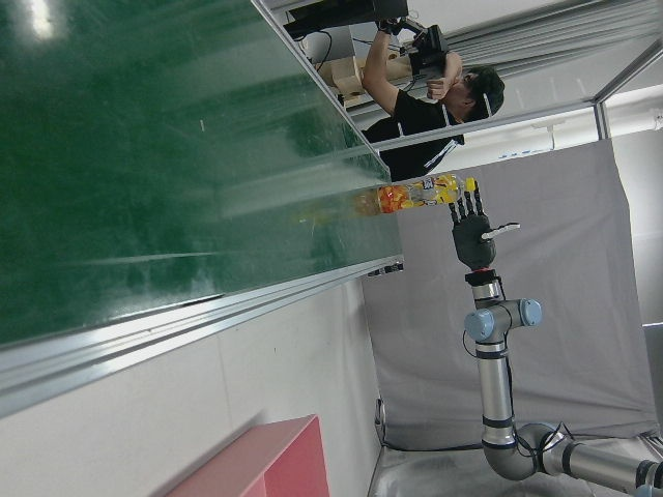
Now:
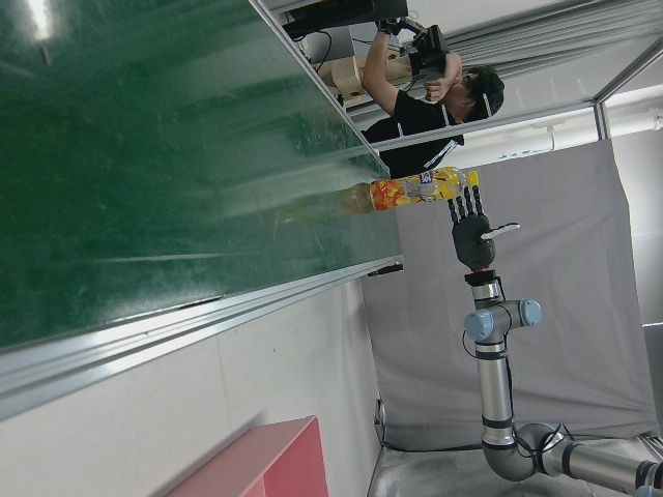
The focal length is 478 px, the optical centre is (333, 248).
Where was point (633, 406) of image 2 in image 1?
[633, 405]
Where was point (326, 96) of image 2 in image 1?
[327, 96]
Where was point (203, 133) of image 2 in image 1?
[204, 132]
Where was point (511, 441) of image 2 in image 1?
[511, 441]
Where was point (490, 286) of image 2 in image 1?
[490, 285]
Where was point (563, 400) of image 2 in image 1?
[563, 399]
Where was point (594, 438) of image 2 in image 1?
[594, 438]
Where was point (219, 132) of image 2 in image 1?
[219, 131]
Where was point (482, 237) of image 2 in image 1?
[482, 237]
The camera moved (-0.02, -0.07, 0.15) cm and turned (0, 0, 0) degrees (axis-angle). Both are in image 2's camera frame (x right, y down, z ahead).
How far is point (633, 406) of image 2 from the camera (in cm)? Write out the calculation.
Match in image 1: (633, 405)
Lens distortion: small
With the camera's turn undone = (633, 405) rotated by (0, 0, 0) degrees = (633, 405)
Shift in y = 405 − 406 = -1 px, too small to triangulate
Depth by eye ≈ 160.8 cm
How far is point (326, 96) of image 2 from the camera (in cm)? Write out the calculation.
Match in image 1: (327, 96)
Lens distortion: small
With the camera's turn undone = (327, 96) rotated by (0, 0, 0) degrees = (327, 96)
Shift in x = 327 − 326 = 1 px, too small to triangulate
Depth by eye ≈ 68.5 cm
